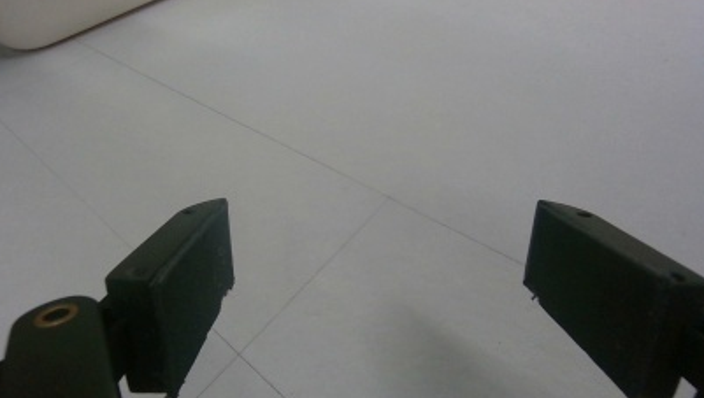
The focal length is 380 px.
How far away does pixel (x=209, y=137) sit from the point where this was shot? Its depth is about 0.224 m.
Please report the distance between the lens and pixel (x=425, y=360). Pixel (x=425, y=360) sits about 0.129 m away.
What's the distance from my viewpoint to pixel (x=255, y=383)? Roughly 0.127 m.
